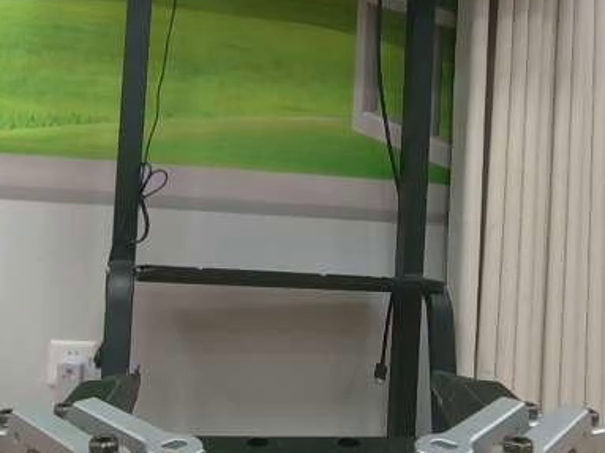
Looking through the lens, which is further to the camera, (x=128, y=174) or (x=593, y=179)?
(x=593, y=179)

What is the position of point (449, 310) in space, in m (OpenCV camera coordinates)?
(0.236, 0.137, 1.020)

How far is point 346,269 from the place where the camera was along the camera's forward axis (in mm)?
1231

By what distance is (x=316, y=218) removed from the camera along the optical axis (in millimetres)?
1218

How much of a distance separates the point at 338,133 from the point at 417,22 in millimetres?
248

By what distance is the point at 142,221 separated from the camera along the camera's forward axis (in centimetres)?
111.6

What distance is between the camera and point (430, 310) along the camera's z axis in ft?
3.322

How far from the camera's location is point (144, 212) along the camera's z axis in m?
1.042

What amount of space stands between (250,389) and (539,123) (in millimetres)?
738

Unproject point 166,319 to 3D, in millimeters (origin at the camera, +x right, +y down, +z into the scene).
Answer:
(-257, 176, 1147)

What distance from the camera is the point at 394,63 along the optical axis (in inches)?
49.56

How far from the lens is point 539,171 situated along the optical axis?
3.866 ft

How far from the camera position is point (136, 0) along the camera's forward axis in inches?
39.94

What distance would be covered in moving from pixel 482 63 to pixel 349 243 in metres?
0.416

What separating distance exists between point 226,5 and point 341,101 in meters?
0.289

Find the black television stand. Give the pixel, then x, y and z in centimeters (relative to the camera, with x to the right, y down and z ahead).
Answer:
[286,280], at (-2.5, 8.0, 91.3)

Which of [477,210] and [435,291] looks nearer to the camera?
[435,291]
